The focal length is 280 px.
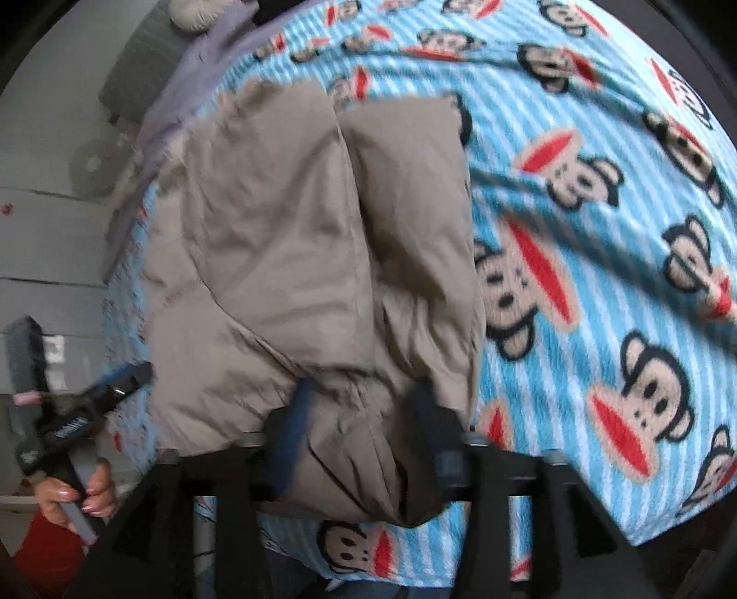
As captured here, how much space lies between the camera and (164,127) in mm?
692

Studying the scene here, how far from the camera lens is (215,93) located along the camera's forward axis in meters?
0.401

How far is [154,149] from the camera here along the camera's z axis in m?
0.709

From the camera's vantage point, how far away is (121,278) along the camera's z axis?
0.803 metres

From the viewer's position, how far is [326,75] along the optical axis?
0.812ft

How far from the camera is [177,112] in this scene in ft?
1.990

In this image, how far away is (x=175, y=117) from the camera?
23.91 inches

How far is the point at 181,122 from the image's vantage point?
0.545 meters
